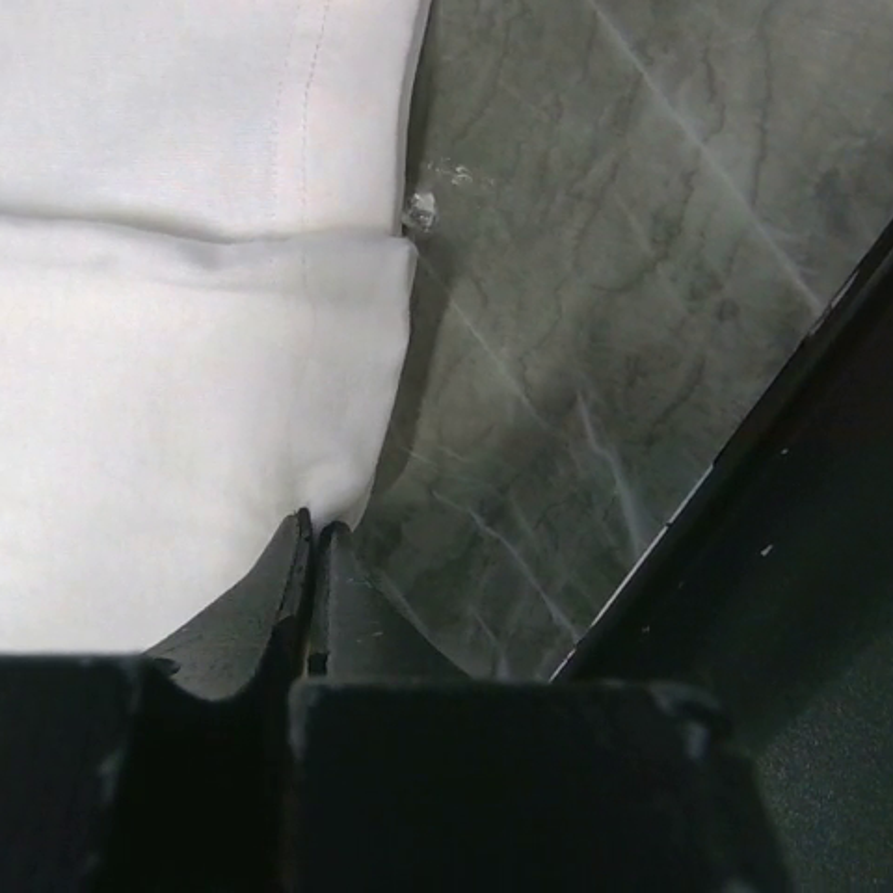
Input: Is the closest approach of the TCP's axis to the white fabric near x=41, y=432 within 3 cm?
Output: No.
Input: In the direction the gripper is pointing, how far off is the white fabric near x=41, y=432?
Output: 2.9 cm.
